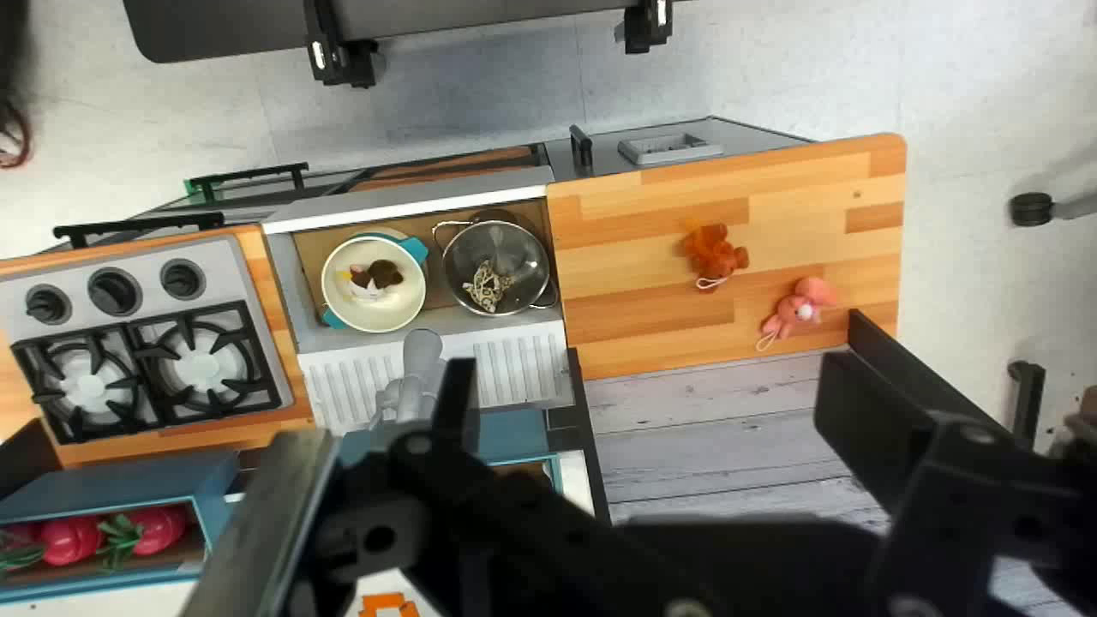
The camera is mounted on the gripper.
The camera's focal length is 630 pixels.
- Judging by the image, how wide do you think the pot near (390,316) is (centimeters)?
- Approx. 12.2 centimeters
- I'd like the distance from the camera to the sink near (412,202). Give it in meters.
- Approx. 0.722 meters
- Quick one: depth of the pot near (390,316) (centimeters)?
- Approx. 78.5 centimeters
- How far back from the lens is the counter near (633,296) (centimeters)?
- Approx. 72.2 centimeters
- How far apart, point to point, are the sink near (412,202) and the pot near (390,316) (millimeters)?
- Approx. 152 millimeters
